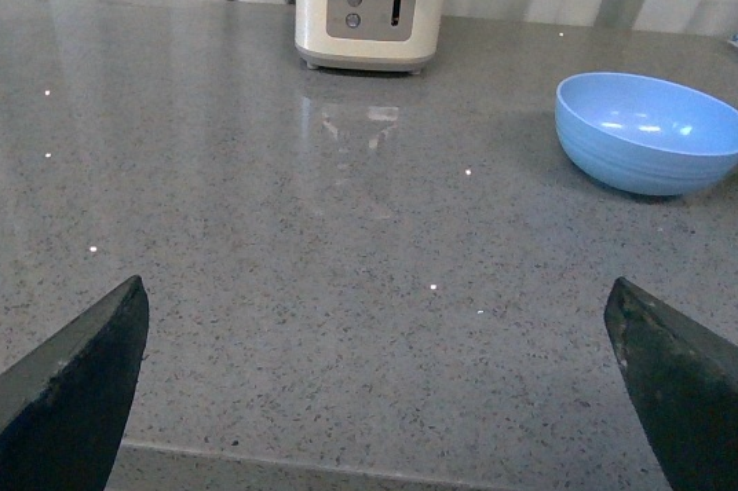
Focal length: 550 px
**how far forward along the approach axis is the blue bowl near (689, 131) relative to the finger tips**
Roughly 31.9 cm ahead of the tips.

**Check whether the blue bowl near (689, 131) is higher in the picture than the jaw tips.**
Yes.

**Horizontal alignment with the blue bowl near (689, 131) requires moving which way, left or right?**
Confirmed: right.

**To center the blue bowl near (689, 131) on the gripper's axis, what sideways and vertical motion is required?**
Go 28.7 cm to the right and 11.4 cm down.

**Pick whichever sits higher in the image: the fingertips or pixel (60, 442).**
The fingertips are higher in the image.

